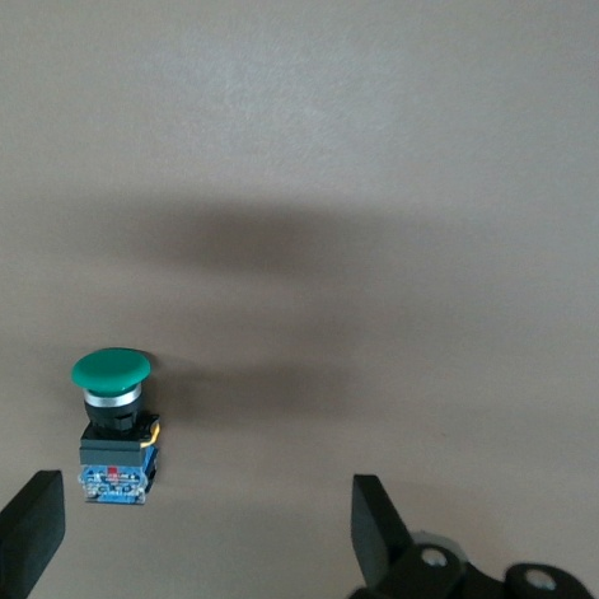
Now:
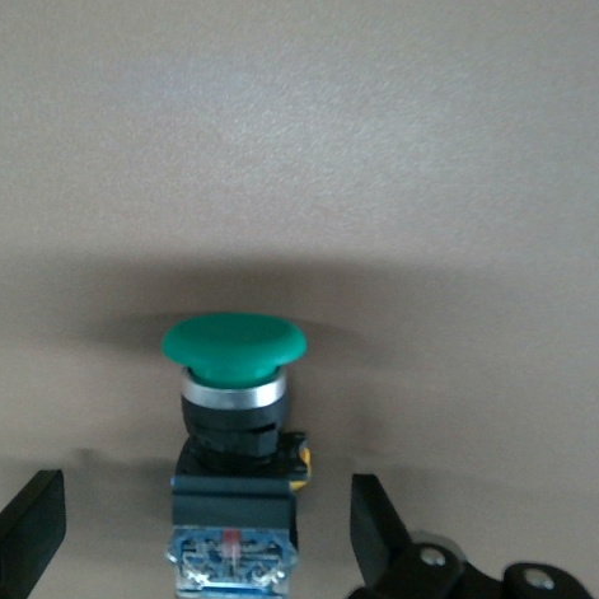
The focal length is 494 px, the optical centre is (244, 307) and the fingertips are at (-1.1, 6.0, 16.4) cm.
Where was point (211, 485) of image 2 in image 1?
[100, 444]
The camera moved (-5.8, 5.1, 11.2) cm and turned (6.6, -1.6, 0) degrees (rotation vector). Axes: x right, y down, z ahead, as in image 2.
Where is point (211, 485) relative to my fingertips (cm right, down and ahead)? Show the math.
Match in image 1: (100, 444)
Lens distortion: small
With the camera's turn undone = (100, 444) rotated by (-6.6, 1.6, 0) degrees = (109, 506)
Disparity in x = 109 - 211 = -102 px
Pixels from centre = 109 - 244 = -135 px
Depth = (focal length × move right - pixels from centre × move ahead) / disparity = (494 × (-5.8) - (-135) × 11.2) / (-102) = (-2865.2 - (-1512)) / (-102) = -1353.2 / (-102) = 13.3 cm
Right of the camera = (x - centre x) × depth / focal length = (211 - 244) × 13.3 / 494 = -0.9 cm
Down from the camera = (y - centre y) × depth / focal length = (485 - 307) × 13.3 / 494 = 4.8 cm
Offset = (right, down, depth) - fingertips = (-0.9, 4.8, 13.3) - (-1.1, 6.0, 16.4) = (0.2, -1.2, -3.1) cm
Between the fingers? maybe
